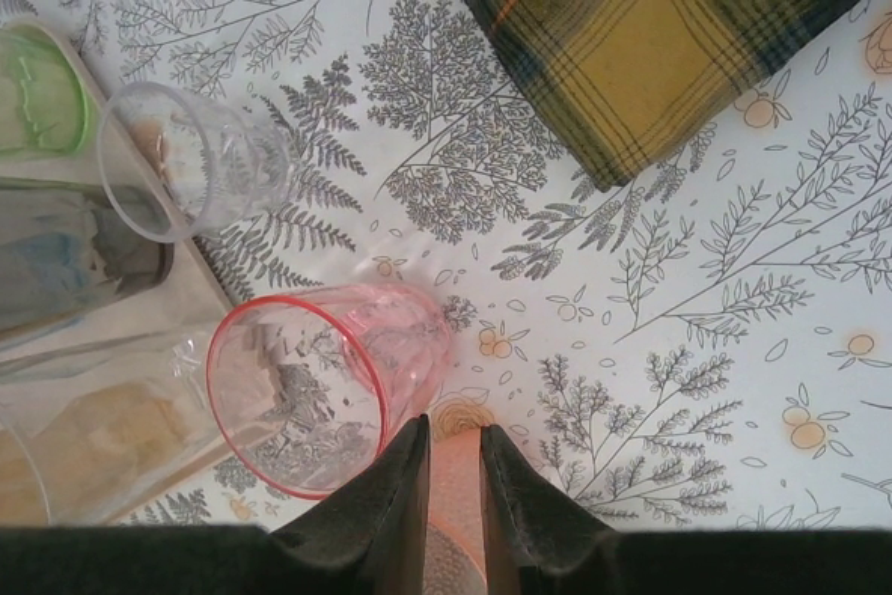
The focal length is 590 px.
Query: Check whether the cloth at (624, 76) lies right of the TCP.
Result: yes
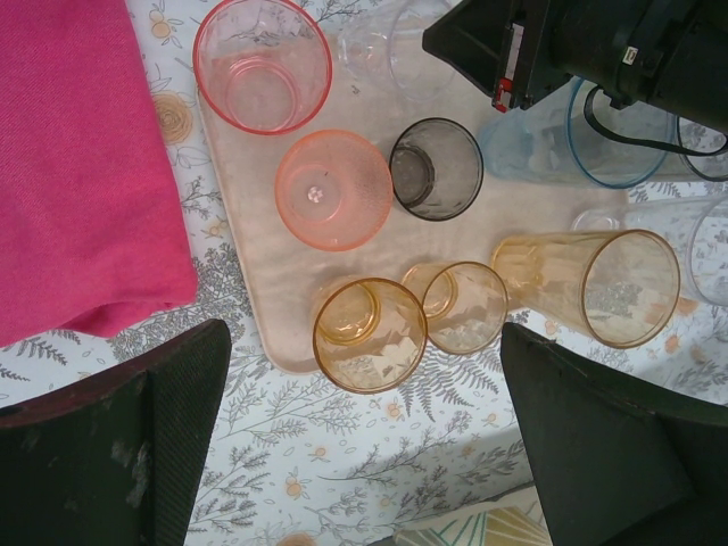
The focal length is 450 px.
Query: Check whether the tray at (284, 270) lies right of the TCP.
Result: no
